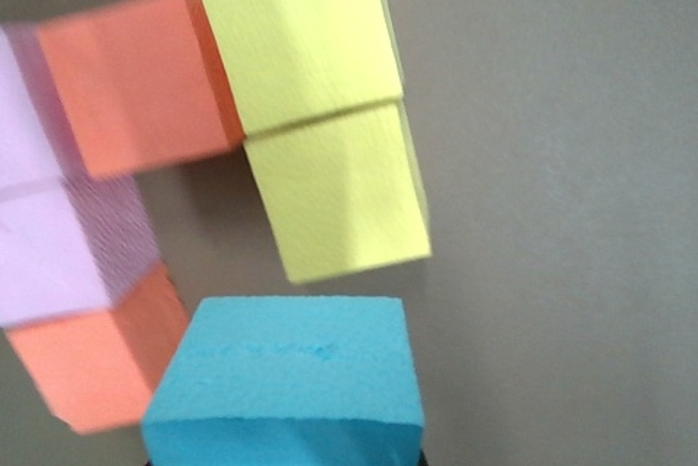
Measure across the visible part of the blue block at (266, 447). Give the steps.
Physical size ≈ 5.7 cm
Opposite edges: (148, 447), (419, 447)
Apparent size = 419 - 148 = 271 px
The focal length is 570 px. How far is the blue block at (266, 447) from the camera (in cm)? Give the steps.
Depth = focal length * physical size / apparent size = 570 * 5.7 / 271 = 12.0 cm
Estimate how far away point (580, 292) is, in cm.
28.0
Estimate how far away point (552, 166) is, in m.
0.259
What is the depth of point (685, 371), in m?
0.287
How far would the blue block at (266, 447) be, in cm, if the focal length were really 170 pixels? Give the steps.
Depth = focal length * physical size / apparent size = 170 * 5.7 / 271 = 3.6 cm
